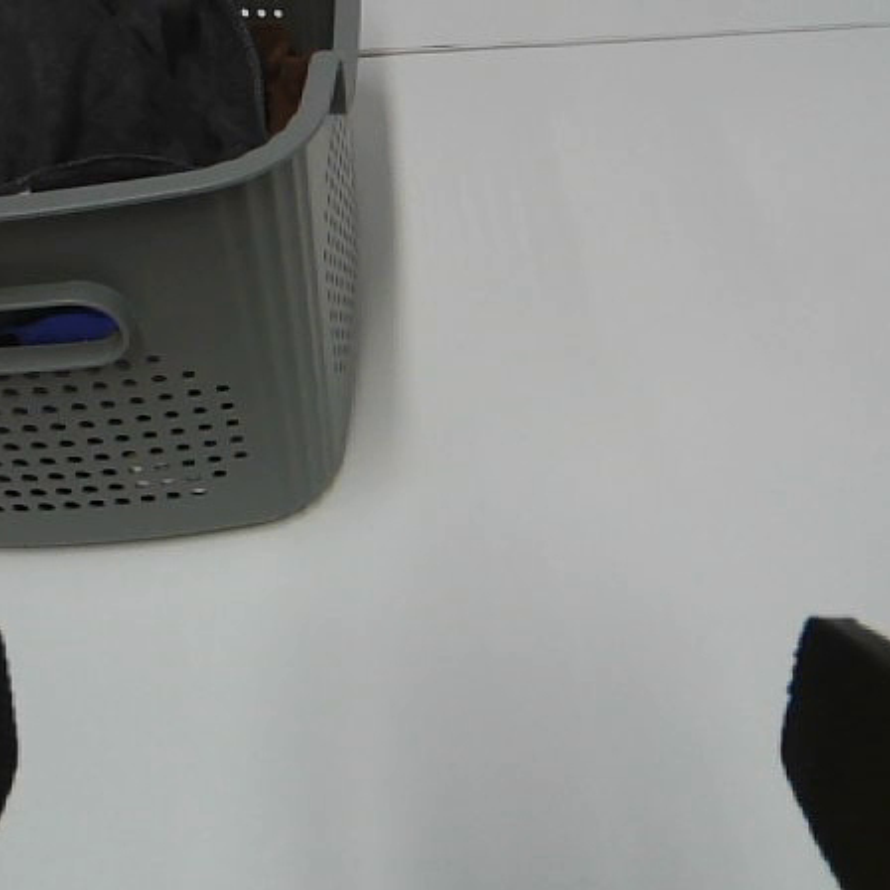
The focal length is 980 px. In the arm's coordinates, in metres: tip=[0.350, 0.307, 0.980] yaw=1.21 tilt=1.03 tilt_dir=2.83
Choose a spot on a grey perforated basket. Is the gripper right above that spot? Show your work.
Grey perforated basket: at (167, 420)
Going straight down, the gripper lands: below the picture
Gap right in the picture ≈ -0.096 m
Gap up in the picture ≈ 0.183 m
Picture right, in the arm's axes = (cos(yaw), sin(yaw)) = (cos(1.21), sin(1.21)) = (0.353, 0.936)
Picture up, in the arm's axes = (-sin(yaw), cos(yaw)) = (-0.936, 0.353)
Move = gap right × picture right + gap up × picture up = -0.096 × (0.353, 0.936) + 0.183 × (-0.936, 0.353) = (-0.205, -0.025) m
New position = tip + move = (0.350, 0.307) + (-0.205, -0.025) = (0.145, 0.282) m
Length of the move = √((-0.205)² + (-0.025)²) = 0.207 m
Lined up (within 0.02 m)? 0.207 ≥ 0.02, so no
